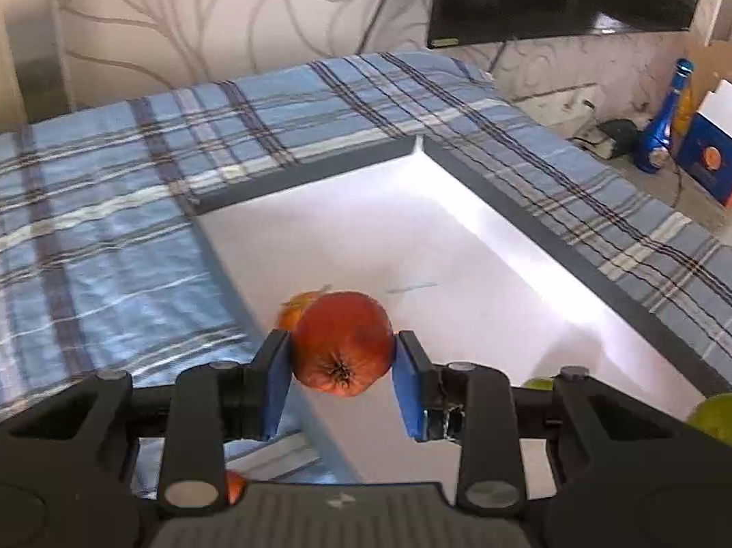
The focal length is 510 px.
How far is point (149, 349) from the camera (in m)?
0.250
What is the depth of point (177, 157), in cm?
38.3
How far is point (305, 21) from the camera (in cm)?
61.7
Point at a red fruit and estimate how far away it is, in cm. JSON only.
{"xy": [342, 342], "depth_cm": 13.4}
